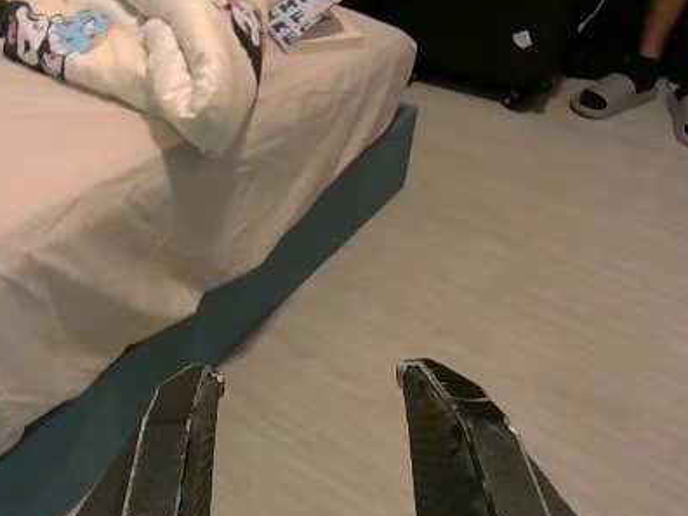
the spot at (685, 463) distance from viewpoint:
39 inches
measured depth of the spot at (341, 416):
40 inches
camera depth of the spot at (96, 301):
29 inches
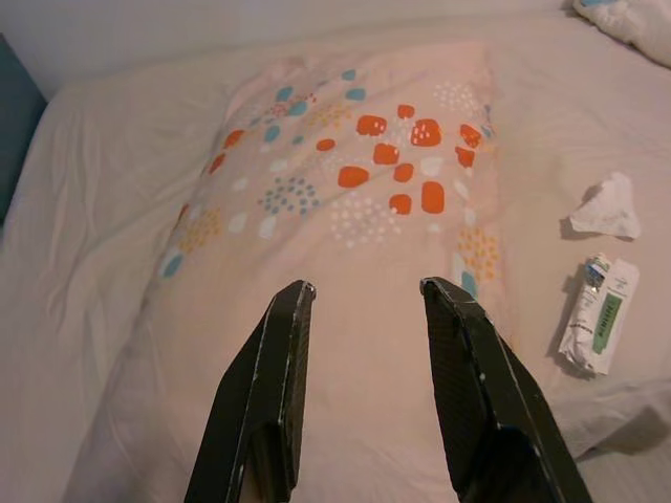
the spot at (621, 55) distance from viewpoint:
31 inches
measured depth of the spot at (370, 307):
13 inches
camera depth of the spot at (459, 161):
17 inches
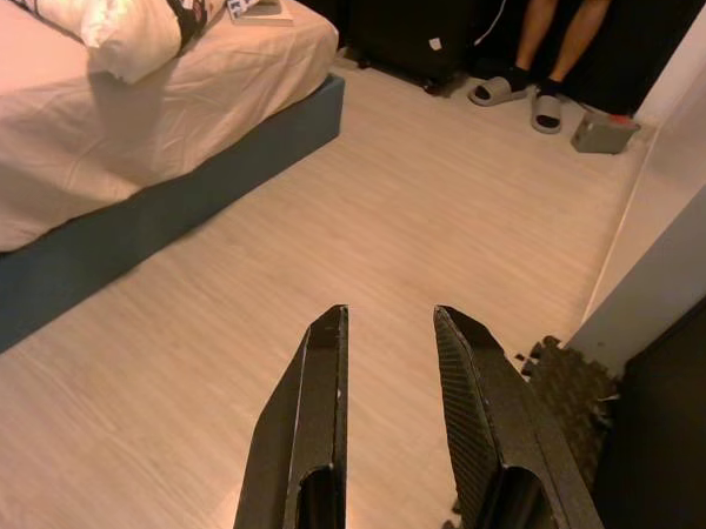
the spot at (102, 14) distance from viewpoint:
26 inches
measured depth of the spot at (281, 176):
47 inches
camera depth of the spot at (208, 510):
28 inches
